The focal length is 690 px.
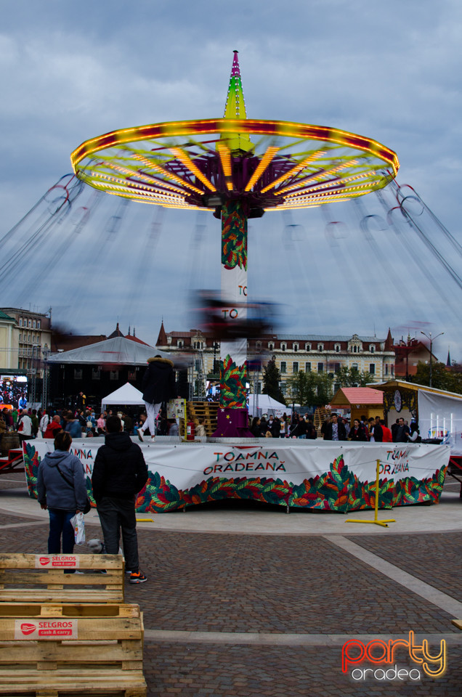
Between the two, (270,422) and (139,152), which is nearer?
(139,152)

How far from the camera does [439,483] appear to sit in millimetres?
15320

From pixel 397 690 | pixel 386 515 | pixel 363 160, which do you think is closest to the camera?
pixel 397 690

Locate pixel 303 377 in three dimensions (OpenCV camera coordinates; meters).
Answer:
(6.79, 2.69, 65.12)

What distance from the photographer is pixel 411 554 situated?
31.5ft

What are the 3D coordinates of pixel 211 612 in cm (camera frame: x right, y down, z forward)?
(-18, 251, 661)

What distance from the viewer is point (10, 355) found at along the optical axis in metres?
58.8

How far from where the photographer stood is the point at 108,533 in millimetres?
7496

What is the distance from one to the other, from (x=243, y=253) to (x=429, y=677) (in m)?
13.1

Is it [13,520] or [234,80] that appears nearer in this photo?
[13,520]

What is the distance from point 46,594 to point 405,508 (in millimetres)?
10682

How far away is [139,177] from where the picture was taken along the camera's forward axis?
682 inches

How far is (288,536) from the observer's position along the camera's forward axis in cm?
1091

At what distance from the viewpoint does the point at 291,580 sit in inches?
314

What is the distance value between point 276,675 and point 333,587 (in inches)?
108

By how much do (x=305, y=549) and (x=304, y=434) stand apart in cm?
1317

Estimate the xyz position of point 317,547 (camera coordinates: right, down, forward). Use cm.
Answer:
(124, 287, 998)

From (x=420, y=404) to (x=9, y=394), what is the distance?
85.1 ft

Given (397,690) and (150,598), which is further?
(150,598)

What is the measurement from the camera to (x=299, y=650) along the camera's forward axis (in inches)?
221

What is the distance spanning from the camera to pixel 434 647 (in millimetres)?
5691

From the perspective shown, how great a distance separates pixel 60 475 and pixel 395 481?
8.62 m

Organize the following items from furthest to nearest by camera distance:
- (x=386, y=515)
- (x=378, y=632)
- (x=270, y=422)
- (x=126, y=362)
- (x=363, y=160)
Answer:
1. (x=126, y=362)
2. (x=270, y=422)
3. (x=363, y=160)
4. (x=386, y=515)
5. (x=378, y=632)
